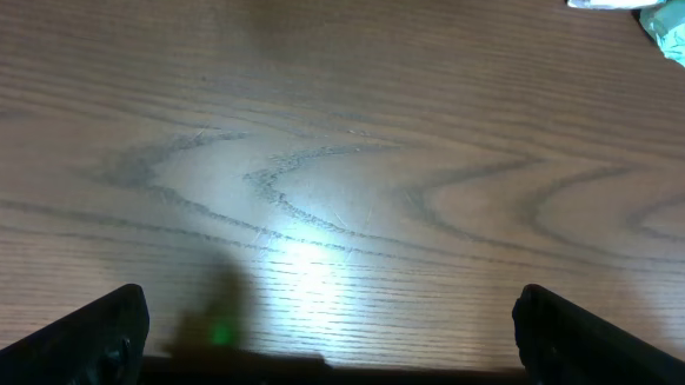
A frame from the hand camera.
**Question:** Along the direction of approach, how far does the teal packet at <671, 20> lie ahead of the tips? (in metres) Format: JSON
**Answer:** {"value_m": 0.180}

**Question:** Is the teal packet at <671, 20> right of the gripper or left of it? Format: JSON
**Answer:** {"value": "right"}

